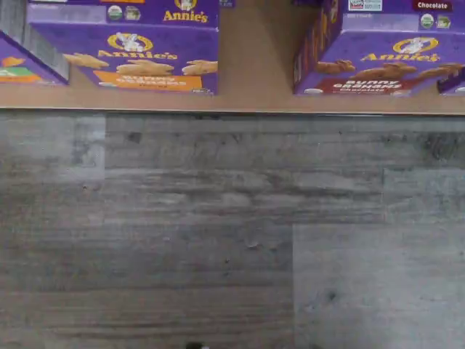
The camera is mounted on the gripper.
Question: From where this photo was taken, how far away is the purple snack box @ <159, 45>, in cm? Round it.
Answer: 35

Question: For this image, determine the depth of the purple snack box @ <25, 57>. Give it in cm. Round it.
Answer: 40

